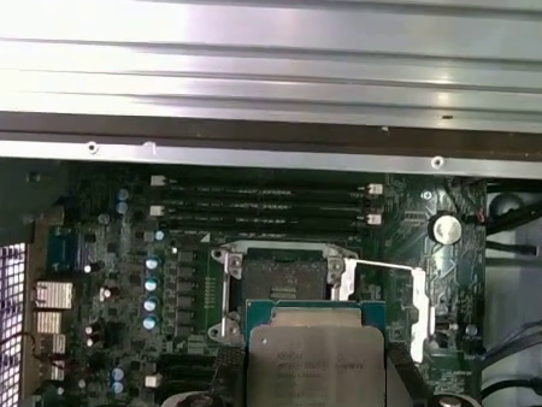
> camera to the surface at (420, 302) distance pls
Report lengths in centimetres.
29.3
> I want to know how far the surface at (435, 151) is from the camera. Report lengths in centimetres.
18.8
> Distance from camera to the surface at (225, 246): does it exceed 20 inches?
no
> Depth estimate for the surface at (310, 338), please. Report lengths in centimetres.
15.3
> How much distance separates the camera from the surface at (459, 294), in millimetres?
338
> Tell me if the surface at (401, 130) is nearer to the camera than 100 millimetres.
no
